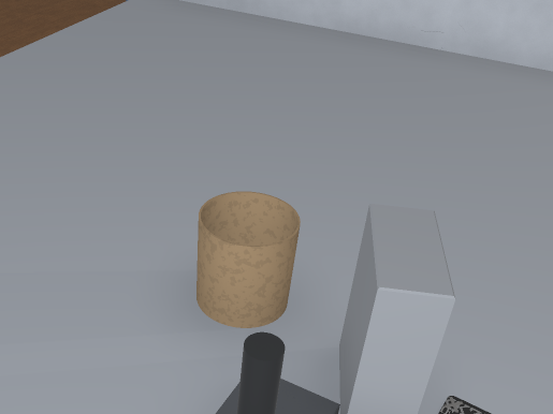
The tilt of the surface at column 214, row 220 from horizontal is 89°.
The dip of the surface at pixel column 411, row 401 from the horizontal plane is 90°.
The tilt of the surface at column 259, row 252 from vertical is 0°.
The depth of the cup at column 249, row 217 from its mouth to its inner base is 5 cm.
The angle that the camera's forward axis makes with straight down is 59°.
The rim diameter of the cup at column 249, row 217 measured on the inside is 5 cm.
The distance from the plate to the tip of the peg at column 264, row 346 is 6 cm.
